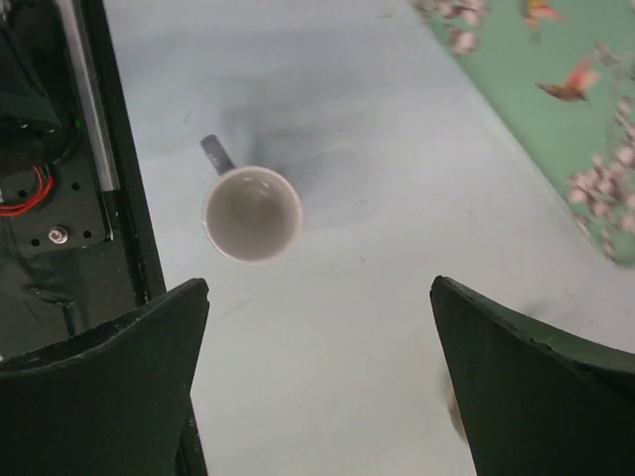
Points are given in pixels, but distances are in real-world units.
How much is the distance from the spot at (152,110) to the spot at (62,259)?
Close to 14.5cm.

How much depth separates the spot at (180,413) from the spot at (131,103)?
My estimate is 19.8cm.

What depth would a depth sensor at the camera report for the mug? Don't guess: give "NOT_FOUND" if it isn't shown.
Close to 34.1cm.

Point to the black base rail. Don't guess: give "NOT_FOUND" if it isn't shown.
(60,198)

